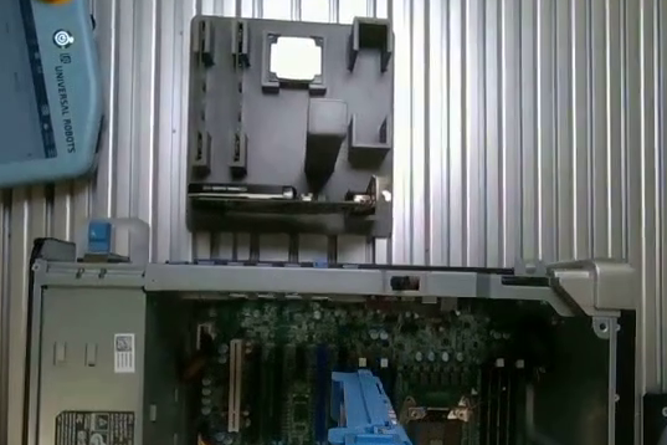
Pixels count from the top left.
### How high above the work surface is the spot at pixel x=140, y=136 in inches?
0.0 inches

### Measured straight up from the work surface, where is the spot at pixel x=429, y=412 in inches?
0.8 inches

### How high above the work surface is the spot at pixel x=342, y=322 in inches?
0.8 inches

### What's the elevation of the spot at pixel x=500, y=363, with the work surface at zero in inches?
1.6 inches

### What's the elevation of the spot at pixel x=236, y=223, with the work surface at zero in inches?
0.0 inches

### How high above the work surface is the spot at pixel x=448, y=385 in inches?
0.9 inches

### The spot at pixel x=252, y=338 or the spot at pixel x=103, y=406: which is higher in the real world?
the spot at pixel x=103, y=406

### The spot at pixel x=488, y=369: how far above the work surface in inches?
0.9 inches

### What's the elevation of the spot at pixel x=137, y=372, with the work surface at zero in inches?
6.5 inches

